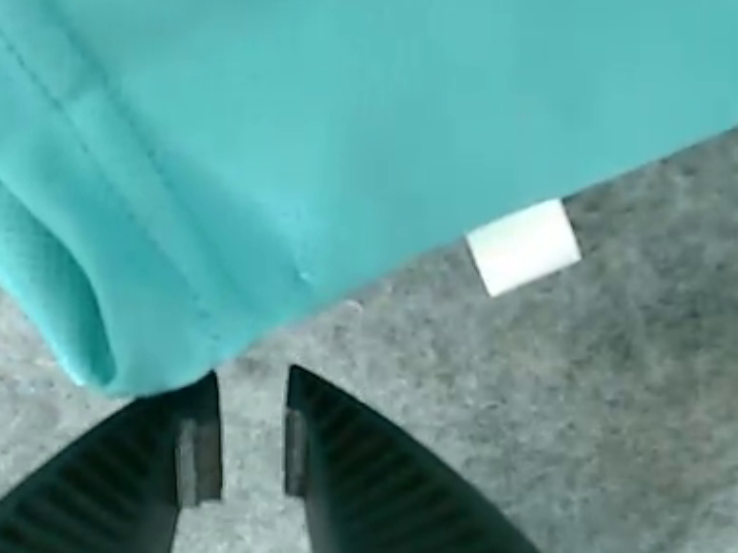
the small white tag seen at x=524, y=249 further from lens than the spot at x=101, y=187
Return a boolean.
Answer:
True
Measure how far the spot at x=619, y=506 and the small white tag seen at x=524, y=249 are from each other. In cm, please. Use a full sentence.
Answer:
A string stretched from the spot at x=619, y=506 to the small white tag seen at x=524, y=249 would measure 6.4 cm.
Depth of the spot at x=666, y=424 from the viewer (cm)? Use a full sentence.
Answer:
The distance from the camera to the spot at x=666, y=424 is 16.1 cm.
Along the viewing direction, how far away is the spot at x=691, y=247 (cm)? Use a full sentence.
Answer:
Relative to the camera, the spot at x=691, y=247 sits at a depth of 14.0 cm.
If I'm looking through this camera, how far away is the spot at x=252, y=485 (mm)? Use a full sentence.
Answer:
The spot at x=252, y=485 lies at roughly 147 mm from the camera.
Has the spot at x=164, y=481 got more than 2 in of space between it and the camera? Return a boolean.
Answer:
True
